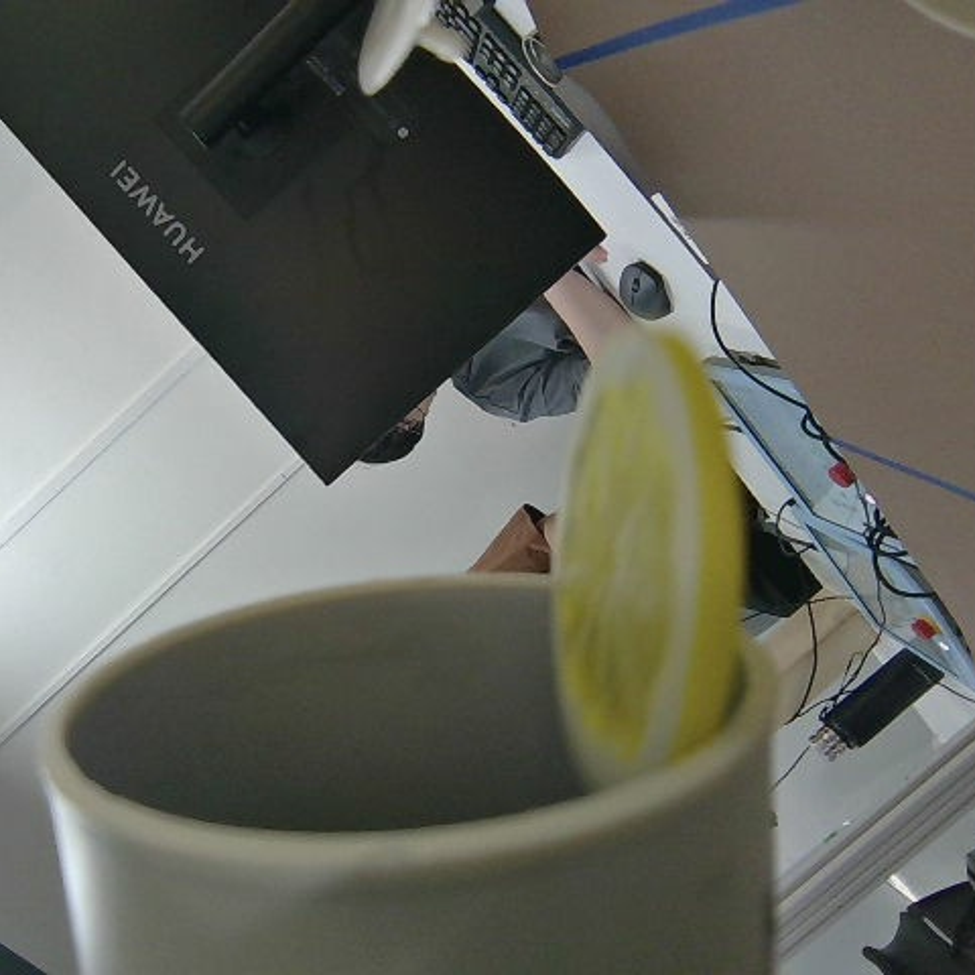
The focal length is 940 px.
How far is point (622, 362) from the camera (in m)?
0.14
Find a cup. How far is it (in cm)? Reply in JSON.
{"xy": [326, 783], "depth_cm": 14.8}
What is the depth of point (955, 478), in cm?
67.3
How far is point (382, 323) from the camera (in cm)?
79.2
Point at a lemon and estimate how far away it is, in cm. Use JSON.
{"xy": [651, 539], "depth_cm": 12.7}
